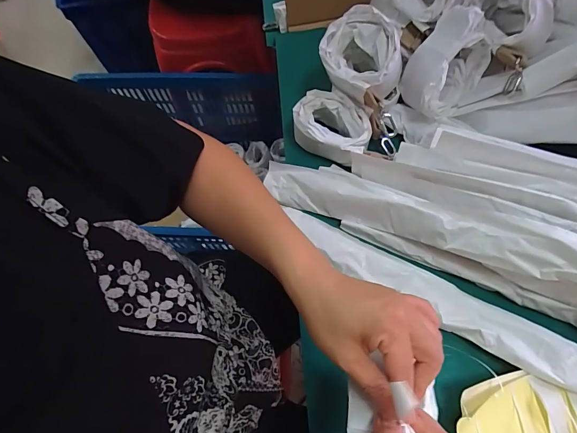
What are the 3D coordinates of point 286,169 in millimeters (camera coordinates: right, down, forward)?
(-2, -62, 461)

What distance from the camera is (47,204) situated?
190 millimetres

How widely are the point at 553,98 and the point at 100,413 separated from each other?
0.570 meters

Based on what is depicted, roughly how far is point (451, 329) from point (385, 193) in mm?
171

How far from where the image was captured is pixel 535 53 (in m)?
0.414

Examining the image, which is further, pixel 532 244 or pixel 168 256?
pixel 532 244

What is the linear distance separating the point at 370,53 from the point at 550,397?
43.7cm

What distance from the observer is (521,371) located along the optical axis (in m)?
0.334

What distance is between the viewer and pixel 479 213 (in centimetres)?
35.6

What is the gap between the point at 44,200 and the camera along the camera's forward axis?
0.620 ft

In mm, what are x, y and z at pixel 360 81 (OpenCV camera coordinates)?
(89, -164, 421)

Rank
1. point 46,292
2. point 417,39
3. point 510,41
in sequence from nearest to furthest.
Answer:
point 46,292 → point 510,41 → point 417,39

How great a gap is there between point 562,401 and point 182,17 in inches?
47.64

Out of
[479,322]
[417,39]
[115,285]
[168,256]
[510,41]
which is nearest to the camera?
[115,285]

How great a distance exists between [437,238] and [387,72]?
0.673ft

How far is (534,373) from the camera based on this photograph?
331 millimetres

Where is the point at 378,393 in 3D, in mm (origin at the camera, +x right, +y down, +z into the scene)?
(64, 127, 236)

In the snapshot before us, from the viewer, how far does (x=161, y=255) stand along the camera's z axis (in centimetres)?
25.8

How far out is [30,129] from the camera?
19.7 centimetres

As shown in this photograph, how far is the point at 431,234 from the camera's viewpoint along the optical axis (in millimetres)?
379

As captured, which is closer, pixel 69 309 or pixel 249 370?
pixel 69 309

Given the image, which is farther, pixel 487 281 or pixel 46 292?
pixel 487 281

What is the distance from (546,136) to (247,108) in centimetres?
89.4
